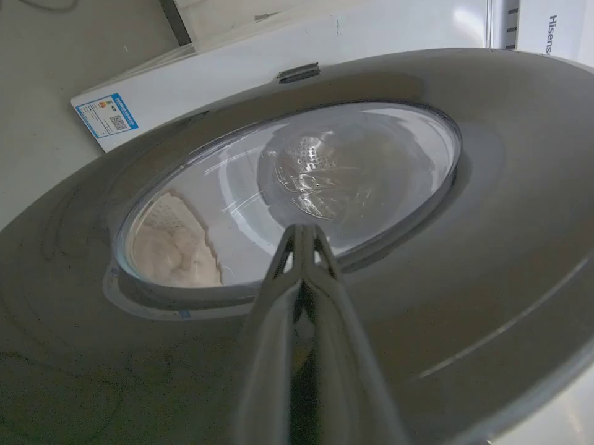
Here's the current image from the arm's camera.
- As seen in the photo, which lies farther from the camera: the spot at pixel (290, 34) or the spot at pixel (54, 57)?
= spot at pixel (54, 57)
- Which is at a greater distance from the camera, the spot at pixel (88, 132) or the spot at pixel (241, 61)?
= spot at pixel (88, 132)
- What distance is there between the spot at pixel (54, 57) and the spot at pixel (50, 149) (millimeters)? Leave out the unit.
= 181
